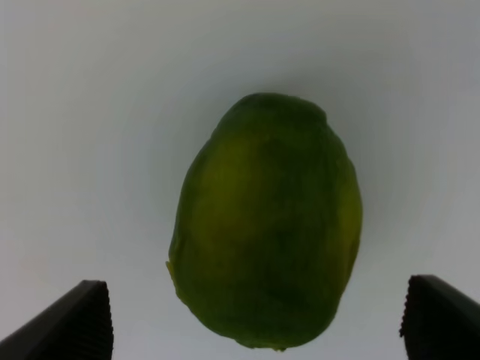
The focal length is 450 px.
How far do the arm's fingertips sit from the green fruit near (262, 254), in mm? 13
